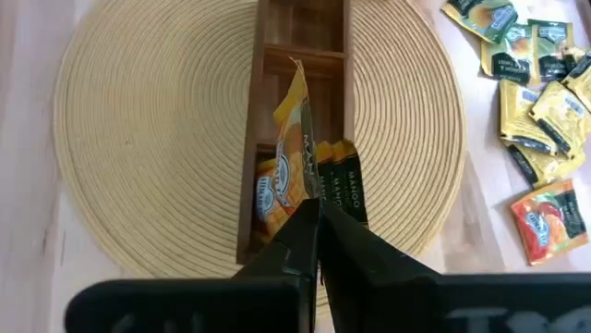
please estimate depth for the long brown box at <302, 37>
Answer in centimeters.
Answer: The long brown box at <302, 37> appears at a camera distance of 28.3 centimetres.
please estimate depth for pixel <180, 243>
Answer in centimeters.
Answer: Pixel <180, 243> appears at a camera distance of 22.9 centimetres.
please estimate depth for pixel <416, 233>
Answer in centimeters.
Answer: Pixel <416, 233> appears at a camera distance of 26.2 centimetres.
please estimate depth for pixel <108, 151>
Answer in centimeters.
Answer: Pixel <108, 151> appears at a camera distance of 23.7 centimetres.
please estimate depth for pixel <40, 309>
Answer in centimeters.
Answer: Pixel <40, 309> appears at a camera distance of 20.6 centimetres.
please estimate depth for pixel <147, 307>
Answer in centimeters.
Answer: Pixel <147, 307> appears at a camera distance of 3.3 centimetres.
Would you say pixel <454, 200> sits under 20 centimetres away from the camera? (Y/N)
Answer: N
